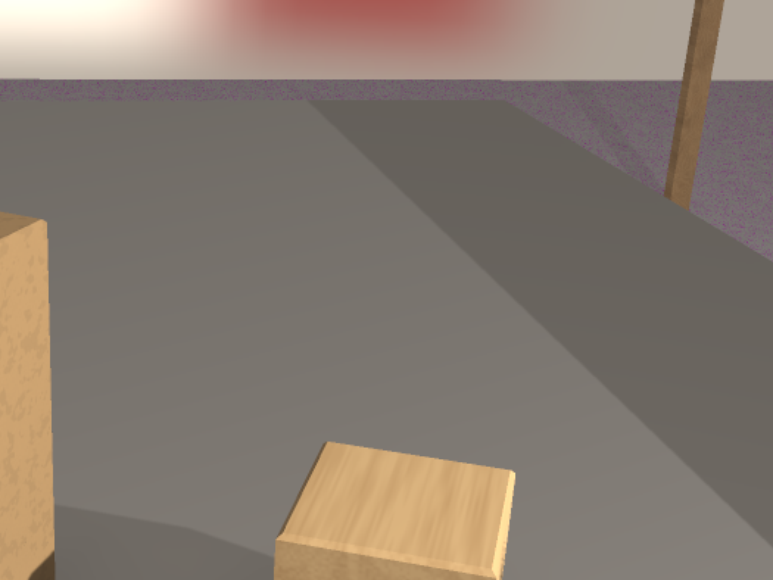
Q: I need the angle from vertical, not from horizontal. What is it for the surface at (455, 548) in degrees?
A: ~90 deg
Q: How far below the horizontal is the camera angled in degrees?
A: ~20 deg
